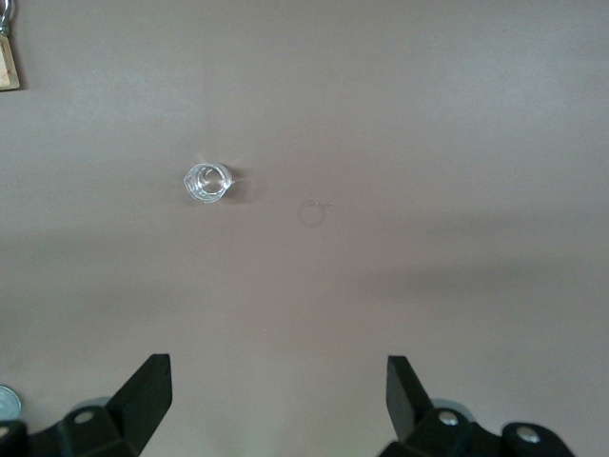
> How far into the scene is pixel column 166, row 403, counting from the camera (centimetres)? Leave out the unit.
14.8
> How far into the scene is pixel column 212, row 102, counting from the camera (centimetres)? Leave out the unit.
48.2
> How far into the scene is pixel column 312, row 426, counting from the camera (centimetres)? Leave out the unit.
60.1
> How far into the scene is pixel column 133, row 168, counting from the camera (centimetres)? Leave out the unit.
50.3
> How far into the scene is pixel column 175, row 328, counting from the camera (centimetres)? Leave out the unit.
56.0
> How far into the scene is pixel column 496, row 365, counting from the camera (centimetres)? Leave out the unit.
57.2
